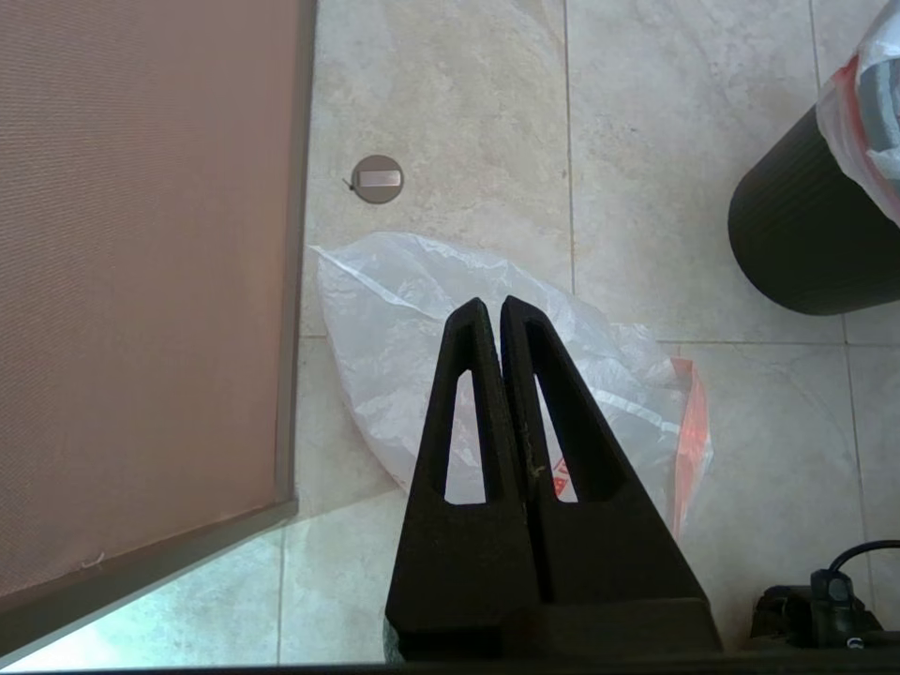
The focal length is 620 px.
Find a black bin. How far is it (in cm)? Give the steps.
Position in the image: (831, 259)
Endpoints: (756, 165), (878, 304)
Size in pixels = sqrt((878 - 756)**2 + (304 - 165)**2) = 185 px
Real size ~ 18.5 cm
Depth = focal length * real size / size in pixels = 620 * 18.5 / 185 = 62.0 cm
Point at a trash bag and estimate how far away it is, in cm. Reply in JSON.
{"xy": [397, 279], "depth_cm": 53.3}
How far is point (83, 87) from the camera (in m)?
0.291
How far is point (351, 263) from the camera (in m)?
0.497
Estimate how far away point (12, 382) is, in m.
0.252
